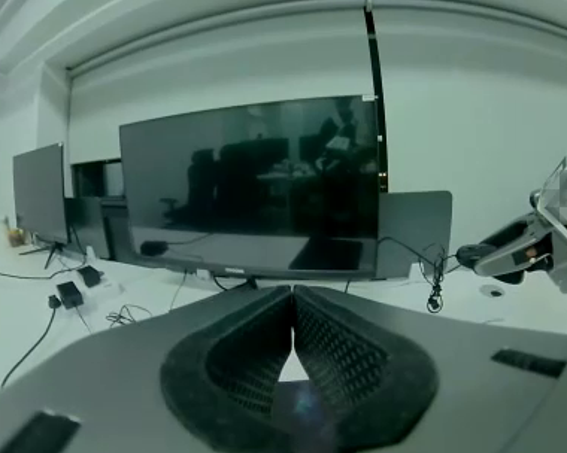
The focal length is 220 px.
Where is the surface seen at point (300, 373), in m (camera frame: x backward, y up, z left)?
(-0.381, -0.261, -0.028)

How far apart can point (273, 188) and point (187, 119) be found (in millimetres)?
247

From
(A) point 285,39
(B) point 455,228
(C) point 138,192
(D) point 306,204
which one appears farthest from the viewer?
(B) point 455,228

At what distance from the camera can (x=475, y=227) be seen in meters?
0.782

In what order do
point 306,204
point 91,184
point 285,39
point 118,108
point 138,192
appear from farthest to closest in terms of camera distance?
point 91,184, point 118,108, point 285,39, point 138,192, point 306,204

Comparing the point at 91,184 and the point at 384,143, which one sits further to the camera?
the point at 91,184

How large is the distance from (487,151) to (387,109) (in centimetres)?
46.4

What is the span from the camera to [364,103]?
358mm

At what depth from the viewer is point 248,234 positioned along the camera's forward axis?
492 millimetres

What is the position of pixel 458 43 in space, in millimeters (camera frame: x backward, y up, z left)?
(-573, 698, -725)

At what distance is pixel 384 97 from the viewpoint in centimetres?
70.6

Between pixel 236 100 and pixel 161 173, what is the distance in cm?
51.1

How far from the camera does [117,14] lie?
581mm

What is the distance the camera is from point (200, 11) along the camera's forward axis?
25.83 inches

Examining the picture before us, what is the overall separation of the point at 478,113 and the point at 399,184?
453 mm

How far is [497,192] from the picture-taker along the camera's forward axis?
723mm

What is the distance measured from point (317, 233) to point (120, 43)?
1361 millimetres

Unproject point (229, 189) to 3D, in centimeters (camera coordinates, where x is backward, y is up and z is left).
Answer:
(-46.6, 7.5, 11.5)

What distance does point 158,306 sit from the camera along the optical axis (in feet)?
1.869

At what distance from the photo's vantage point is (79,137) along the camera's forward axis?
1.016m

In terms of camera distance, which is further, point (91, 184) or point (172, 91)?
point (91, 184)

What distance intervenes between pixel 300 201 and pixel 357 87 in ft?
1.944

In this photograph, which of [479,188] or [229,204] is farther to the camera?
[479,188]
